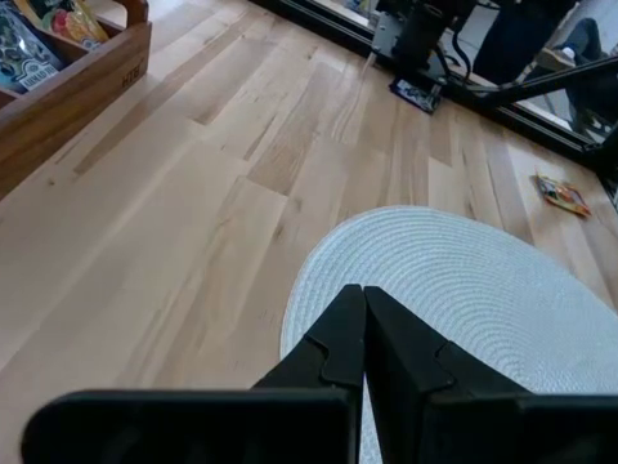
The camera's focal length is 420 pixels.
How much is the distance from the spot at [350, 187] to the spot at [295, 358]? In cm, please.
33.0 cm.
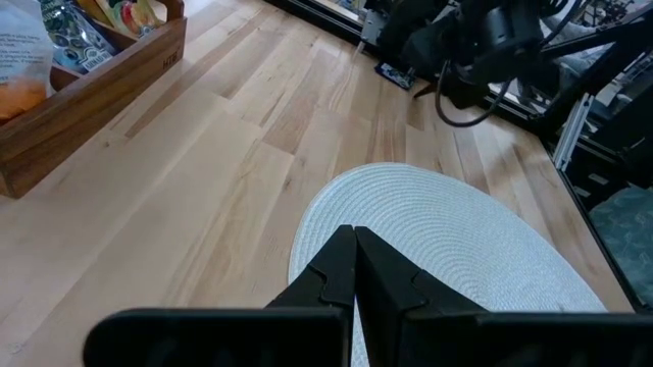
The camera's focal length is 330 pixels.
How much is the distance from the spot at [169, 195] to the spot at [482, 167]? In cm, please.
42.5 cm.
